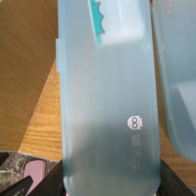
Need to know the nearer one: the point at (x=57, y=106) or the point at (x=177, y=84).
the point at (x=177, y=84)
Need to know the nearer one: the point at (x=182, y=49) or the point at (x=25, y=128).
the point at (x=182, y=49)
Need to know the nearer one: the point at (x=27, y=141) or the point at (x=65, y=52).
the point at (x=65, y=52)
